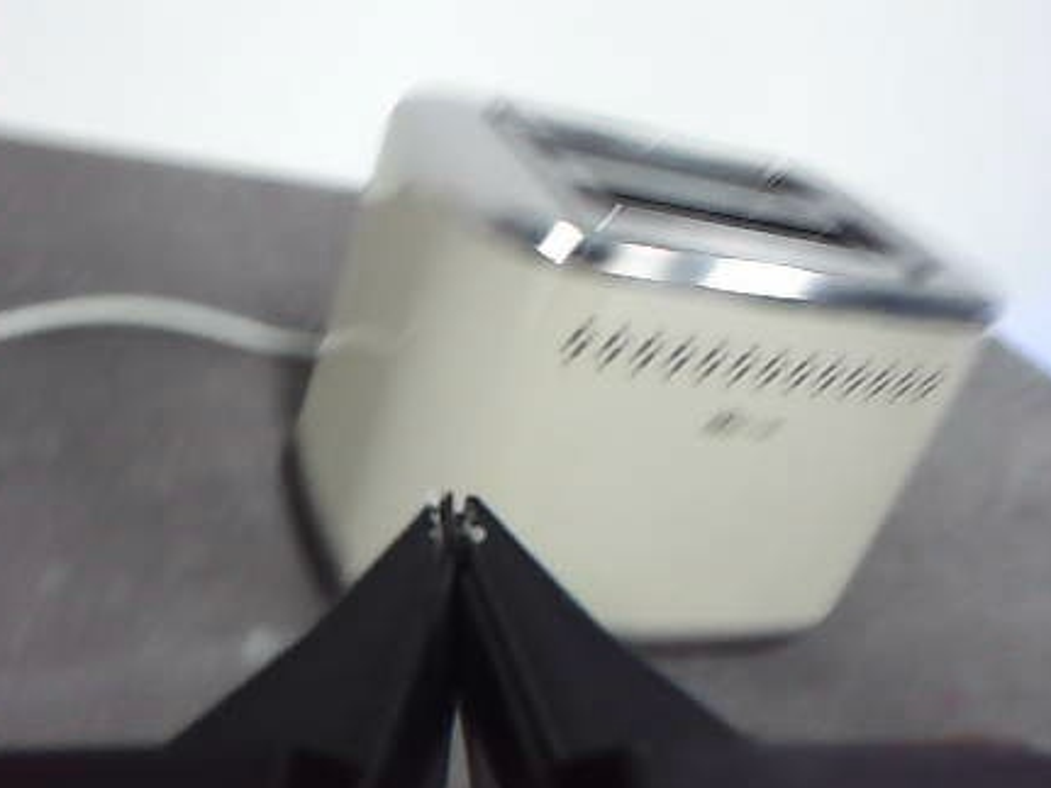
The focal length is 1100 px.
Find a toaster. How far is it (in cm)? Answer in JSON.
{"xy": [688, 364], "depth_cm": 38.4}
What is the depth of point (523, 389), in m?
0.373
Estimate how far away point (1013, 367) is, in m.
0.976
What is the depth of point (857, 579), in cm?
58.1
